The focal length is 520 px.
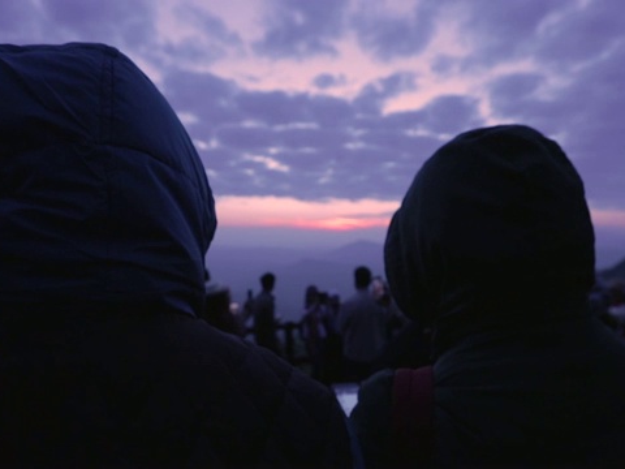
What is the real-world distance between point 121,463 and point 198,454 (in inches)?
4.9

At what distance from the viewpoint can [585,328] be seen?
4.90 feet

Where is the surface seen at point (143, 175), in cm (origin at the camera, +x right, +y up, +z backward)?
(-31, 11, -96)

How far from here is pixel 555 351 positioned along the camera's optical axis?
144 centimetres

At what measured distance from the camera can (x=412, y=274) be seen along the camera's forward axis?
65.3 inches

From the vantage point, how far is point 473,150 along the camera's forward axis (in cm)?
159

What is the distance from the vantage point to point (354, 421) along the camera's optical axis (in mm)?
1467

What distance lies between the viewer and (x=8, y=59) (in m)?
0.98

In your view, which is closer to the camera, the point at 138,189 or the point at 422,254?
the point at 138,189

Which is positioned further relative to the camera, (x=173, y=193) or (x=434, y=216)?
(x=434, y=216)

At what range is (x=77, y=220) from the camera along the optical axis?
888mm

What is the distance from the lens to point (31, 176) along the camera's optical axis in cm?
89

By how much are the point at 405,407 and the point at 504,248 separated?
0.52m

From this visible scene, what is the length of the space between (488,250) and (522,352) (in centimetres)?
30

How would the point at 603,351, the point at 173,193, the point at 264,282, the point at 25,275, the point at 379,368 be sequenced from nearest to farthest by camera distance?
the point at 25,275 → the point at 173,193 → the point at 603,351 → the point at 379,368 → the point at 264,282

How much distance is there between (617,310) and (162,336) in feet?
22.5

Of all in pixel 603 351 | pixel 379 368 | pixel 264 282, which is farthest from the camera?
pixel 264 282

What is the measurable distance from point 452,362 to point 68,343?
109 centimetres

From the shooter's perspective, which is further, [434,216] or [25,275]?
[434,216]

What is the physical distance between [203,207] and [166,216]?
16 cm

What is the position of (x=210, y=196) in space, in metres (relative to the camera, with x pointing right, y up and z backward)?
(-0.24, 0.09, -1.20)

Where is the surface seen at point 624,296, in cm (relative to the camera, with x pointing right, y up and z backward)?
(432, -86, -714)

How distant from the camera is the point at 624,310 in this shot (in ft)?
21.0
